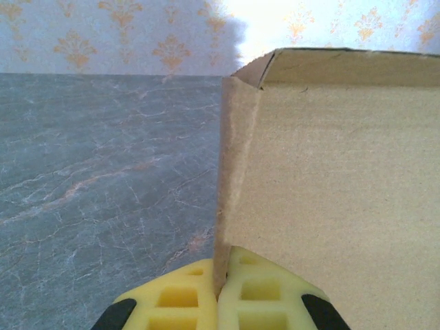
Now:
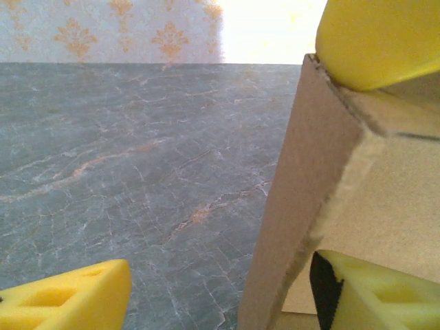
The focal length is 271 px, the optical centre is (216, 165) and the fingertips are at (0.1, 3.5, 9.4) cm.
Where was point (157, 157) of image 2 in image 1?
[153, 176]
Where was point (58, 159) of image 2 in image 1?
[50, 178]
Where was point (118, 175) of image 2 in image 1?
[112, 197]
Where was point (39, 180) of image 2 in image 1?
[28, 201]
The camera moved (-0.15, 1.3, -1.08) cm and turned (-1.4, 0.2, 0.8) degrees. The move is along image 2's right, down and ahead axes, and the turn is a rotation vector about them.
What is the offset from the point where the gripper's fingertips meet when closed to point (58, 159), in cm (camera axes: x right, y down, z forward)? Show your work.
Match in image 1: (50, 178)
Lens distortion: small
Without the rotation = (50, 178) rotated by (1.4, -0.2, -0.8) degrees = (49, 174)
Shift in y = 174 - 159 = 15 px
Pixels from centre = 174 - 165 = 9 px
Depth = (focal length × move down - pixels from centre × move ahead) / shift = (271 × 1.3 - 9 × (-1.08)) / 15 = (352.3 - (-9.72)) / 15 = 362.02 / 15 = 24.1 cm
Right of the camera ≈ -14.2 cm
Down from the camera ≈ -0.6 cm
From the fingertips = (right, down, depth) - fingertips = (-14.2, -0.6, 24.1) - (0.1, 3.5, 9.4) = (-14.3, -4.1, 14.7) cm
Between the fingers? no
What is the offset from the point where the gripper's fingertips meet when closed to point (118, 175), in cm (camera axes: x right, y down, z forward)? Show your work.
Match in image 1: (112, 197)
Lens distortion: small
Without the rotation = (112, 197) rotated by (1.4, -0.2, -0.8) degrees = (112, 192)
Shift in y = 192 - 175 = 17 px
Pixels from centre = 192 - 165 = 27 px
Depth = (focal length × move down - pixels from centre × move ahead) / shift = (271 × 1.3 - 27 × (-1.08)) / 17 = (352.3 - (-29.16)) / 17 = 381.46 / 17 = 22.4 cm
Right of the camera = (x - centre x) × depth / focal length = (118 - 216) × 22.4 / 271 = -8.1 cm
Down from the camera = (y - centre y) × depth / focal length = (175 - 165) × 22.4 / 271 = 0.8 cm
From the fingertips = (right, down, depth) - fingertips = (-8.1, 0.8, 22.4) - (0.1, 3.5, 9.4) = (-8.2, -2.7, 13.0) cm
Between the fingers? no
